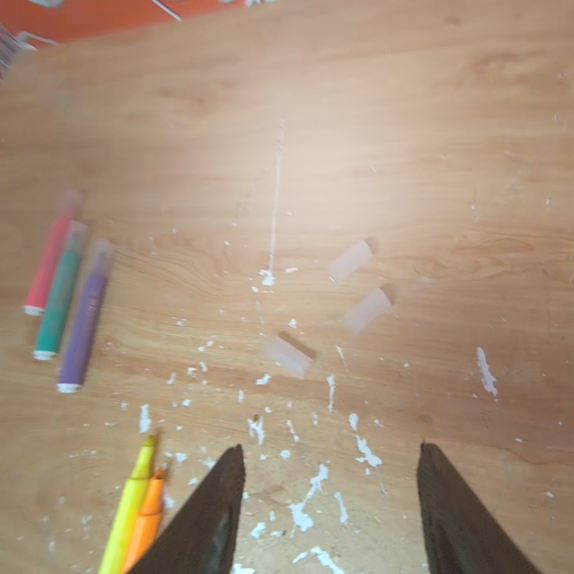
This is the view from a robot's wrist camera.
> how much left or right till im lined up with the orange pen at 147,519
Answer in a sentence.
I'd say 122 millimetres left.
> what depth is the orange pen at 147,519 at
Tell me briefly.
Somewhere near 215 millimetres.
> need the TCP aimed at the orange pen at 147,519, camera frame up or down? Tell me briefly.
In the picture, down.
